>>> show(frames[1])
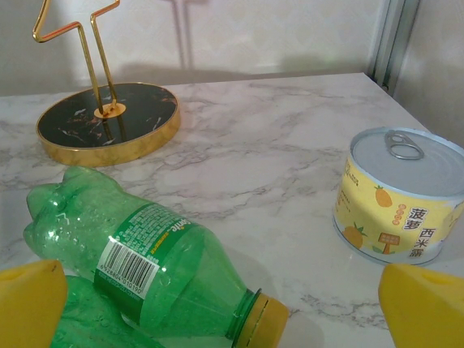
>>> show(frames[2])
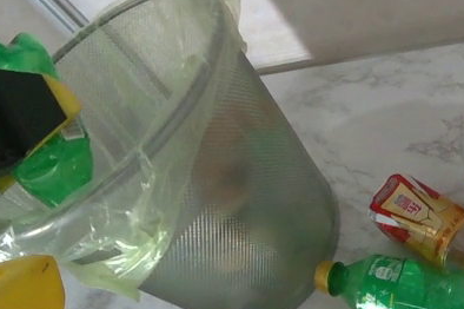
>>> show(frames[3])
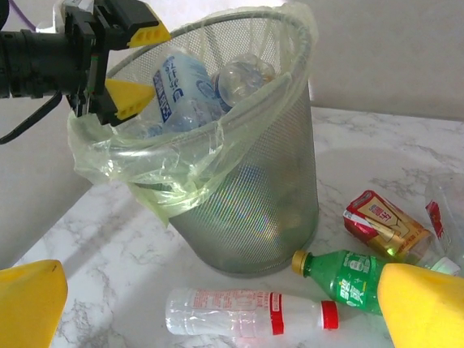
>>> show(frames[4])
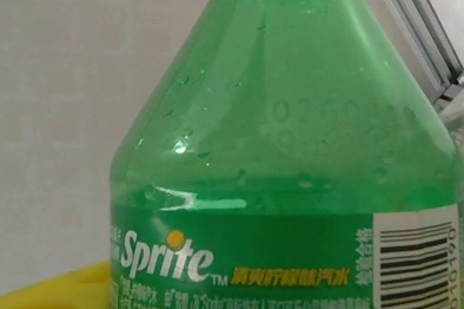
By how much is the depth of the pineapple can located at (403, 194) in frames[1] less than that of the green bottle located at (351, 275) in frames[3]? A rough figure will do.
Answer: 17 centimeters.
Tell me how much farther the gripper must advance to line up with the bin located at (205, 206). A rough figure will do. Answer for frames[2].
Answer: About 21 centimeters.
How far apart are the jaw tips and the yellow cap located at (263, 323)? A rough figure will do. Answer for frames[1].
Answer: About 7 centimeters.
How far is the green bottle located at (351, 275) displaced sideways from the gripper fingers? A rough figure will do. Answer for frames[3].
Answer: Right: 14 centimeters.
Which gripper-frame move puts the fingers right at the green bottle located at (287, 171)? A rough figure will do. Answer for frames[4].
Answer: Left: 0 centimeters, up: 4 centimeters, back: 2 centimeters.
